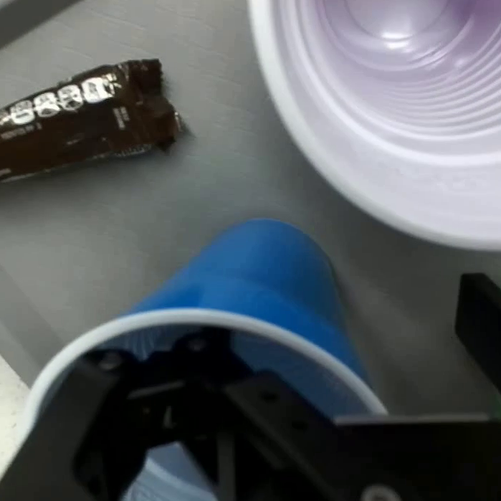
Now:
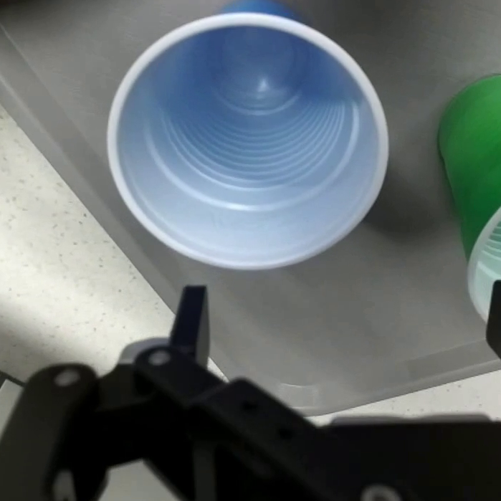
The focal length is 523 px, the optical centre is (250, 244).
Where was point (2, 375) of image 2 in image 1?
out of view
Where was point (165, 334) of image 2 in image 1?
out of view
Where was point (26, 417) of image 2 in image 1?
on the gripper
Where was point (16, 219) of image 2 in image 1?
out of view
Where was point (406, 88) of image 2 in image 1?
[438, 286]
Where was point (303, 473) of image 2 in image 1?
on the gripper
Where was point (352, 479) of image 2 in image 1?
on the gripper
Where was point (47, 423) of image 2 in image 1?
on the gripper
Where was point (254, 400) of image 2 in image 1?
on the gripper
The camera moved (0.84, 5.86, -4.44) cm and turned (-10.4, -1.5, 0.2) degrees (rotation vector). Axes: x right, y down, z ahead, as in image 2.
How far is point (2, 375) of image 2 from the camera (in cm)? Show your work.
Same point in image 1: out of view, so can't triangulate
Estimated depth ≈ 44.3 cm
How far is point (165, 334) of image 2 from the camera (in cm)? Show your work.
Same point in image 1: out of view, so can't triangulate
Estimated depth ≈ 40.5 cm
